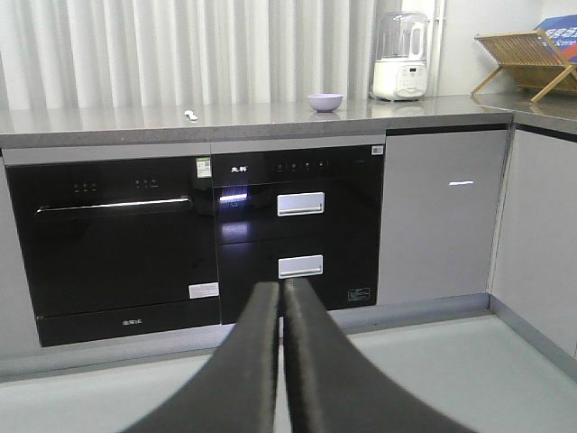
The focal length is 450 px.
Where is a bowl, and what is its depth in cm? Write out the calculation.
Pixel: (323, 103)
Edge pixels: (308, 103), (340, 103)
Span in the image = 340 - 308 = 32 px
Real span ~ 11.2 cm
Depth = focal length * real span / span in the image = 450 * 11.2 / 32 = 157.5 cm
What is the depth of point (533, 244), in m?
1.51
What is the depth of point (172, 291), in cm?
150.3
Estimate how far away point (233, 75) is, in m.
1.93
